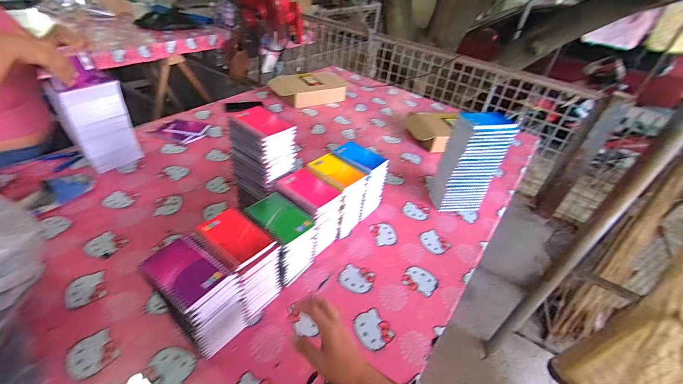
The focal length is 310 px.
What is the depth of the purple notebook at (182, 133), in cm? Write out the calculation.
Edges: (153, 131), (204, 136)
Real size ≈ 18.9 cm
Size in pixels = √((204 − 153)² + (136 − 131)²) = 51 px
Distance = focal length × real size ÷ size in pixels = 310 × 18.9 ÷ 51 = 114.9 cm
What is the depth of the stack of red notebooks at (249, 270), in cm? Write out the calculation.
Edges: (198, 225), (257, 320)
Real size ≈ 22.6 cm
Size in pixels = √((257 − 198)² + (320 − 225)²) = 112 px
Distance = focal length × real size ÷ size in pixels = 310 × 22.6 ÷ 112 = 62.6 cm
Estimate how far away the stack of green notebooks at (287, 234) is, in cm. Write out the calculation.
Edges: (267, 195), (306, 269)
Real size ≈ 18.5 cm
Size in pixels = √((306 − 267)² + (269 − 195)²) = 84 px
Distance = focal length × real size ÷ size in pixels = 310 × 18.5 ÷ 84 = 68.3 cm
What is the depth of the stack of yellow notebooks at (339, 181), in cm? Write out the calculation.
Edges: (316, 159), (348, 234)
Real size ≈ 21.6 cm
Size in pixels = √((348 − 316)² + (234 − 159)²) = 82 px
Distance = focal length × real size ÷ size in pixels = 310 × 21.6 ÷ 82 = 81.7 cm
